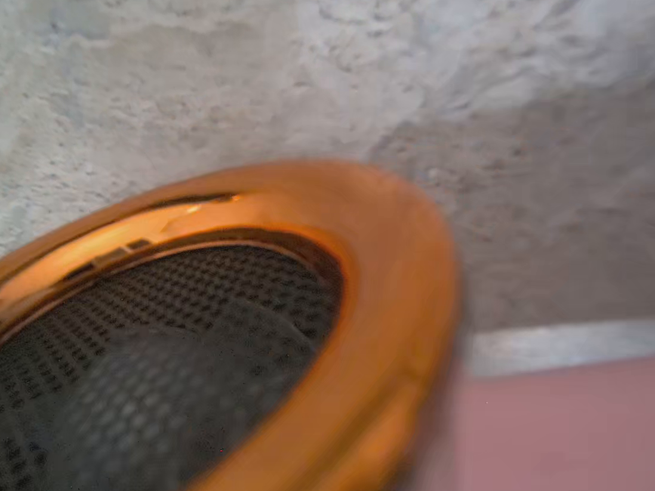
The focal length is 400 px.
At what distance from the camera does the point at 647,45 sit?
0.07 metres

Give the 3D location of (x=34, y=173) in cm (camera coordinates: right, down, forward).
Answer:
(-6.6, -1.6, 7.9)

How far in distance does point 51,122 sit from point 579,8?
9.6cm

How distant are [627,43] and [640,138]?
1.4 cm

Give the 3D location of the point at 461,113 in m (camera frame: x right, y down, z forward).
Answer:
(0.022, -0.021, 0.077)

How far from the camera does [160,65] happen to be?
0.237 ft

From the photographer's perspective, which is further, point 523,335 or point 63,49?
point 523,335

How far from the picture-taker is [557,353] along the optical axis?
0.09m

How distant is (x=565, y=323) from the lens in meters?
0.09

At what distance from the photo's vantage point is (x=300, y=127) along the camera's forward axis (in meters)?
0.08

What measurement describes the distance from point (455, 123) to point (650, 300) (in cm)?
4.7

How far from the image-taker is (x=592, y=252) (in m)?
0.09

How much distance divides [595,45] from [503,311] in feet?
0.15

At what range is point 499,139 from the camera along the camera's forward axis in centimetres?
7.9

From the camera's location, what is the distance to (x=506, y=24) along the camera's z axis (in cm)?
7.2

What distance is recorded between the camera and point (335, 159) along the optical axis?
7.9cm

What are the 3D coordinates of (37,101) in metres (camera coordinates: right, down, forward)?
(-0.061, -0.029, 0.073)
